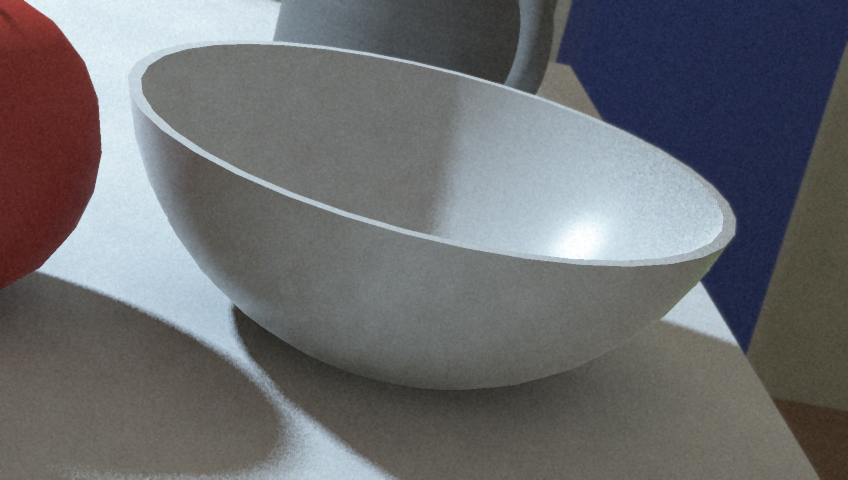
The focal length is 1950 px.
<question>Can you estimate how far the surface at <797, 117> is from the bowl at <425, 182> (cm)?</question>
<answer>approximately 150.5 centimeters</answer>
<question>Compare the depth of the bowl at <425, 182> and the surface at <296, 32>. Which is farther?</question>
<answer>the surface at <296, 32></answer>
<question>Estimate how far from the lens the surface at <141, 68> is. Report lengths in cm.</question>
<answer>approximately 44.6 centimeters</answer>
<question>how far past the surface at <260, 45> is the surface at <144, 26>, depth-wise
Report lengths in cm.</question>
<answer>approximately 18.1 centimeters</answer>
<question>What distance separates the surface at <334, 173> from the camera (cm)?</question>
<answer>approximately 50.3 centimeters</answer>
